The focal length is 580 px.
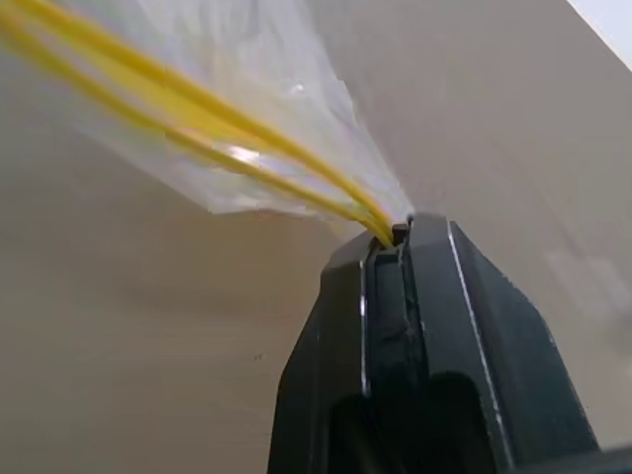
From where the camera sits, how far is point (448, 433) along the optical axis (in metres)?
0.063

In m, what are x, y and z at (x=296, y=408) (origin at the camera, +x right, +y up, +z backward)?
(-0.002, -0.019, -0.067)

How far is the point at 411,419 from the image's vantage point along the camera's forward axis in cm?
6.4

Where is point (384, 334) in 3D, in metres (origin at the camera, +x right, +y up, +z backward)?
(0.008, -0.011, -0.069)

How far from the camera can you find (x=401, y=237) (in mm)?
86

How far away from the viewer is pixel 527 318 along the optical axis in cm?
6.7

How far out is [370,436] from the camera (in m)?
0.064

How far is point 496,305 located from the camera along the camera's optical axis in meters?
0.067

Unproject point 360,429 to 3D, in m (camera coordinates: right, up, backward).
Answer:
(0.005, -0.021, -0.064)

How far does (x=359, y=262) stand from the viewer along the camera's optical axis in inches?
3.16

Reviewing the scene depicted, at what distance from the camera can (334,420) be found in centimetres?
6.3

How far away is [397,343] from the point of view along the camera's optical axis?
0.223 feet
